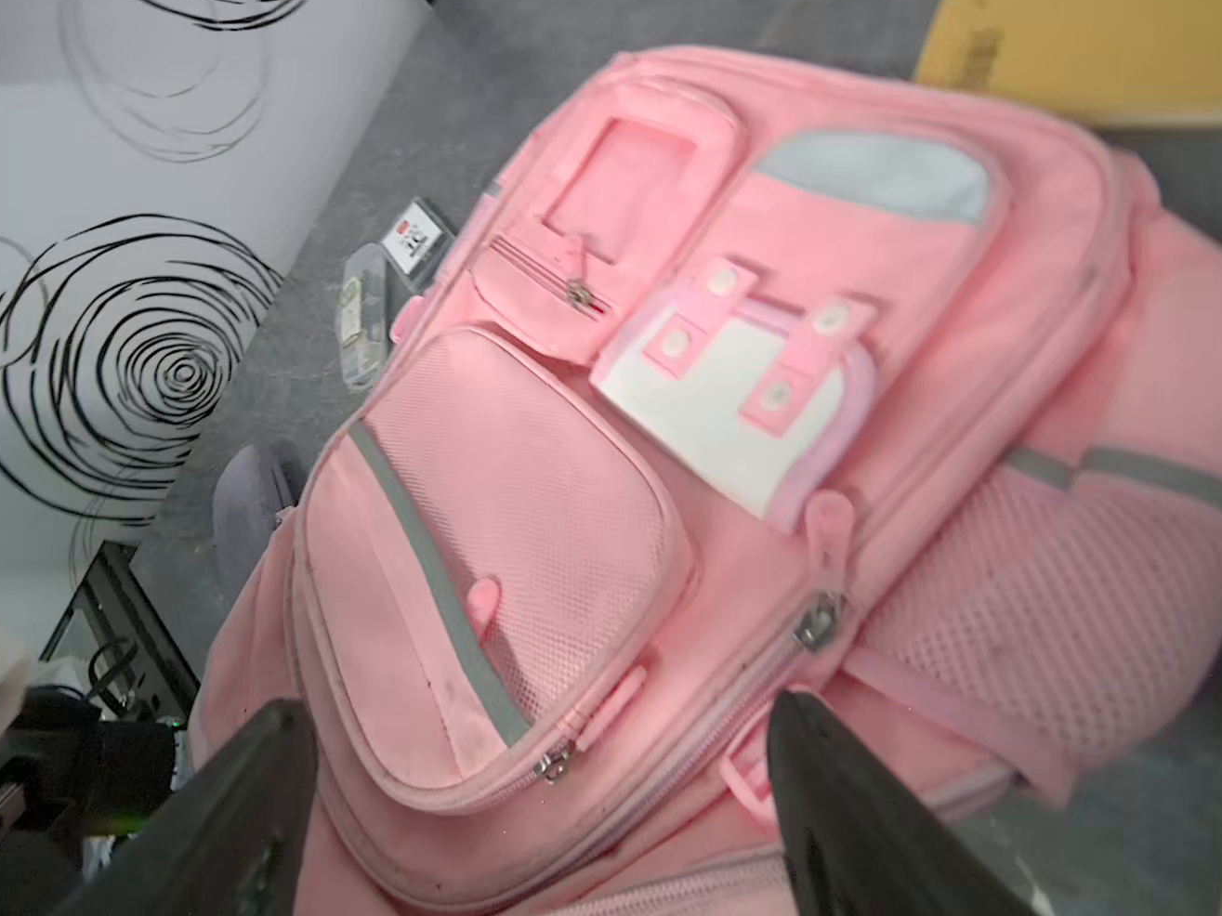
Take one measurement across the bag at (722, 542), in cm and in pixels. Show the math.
Real span ≈ 33.6 cm
Edges: (395, 354), (1105, 763)
Span in pixels = √((1105 − 395)² + (763 − 354)²) = 819 px
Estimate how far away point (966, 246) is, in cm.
22.5
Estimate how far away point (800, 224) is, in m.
0.27
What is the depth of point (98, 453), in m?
0.65
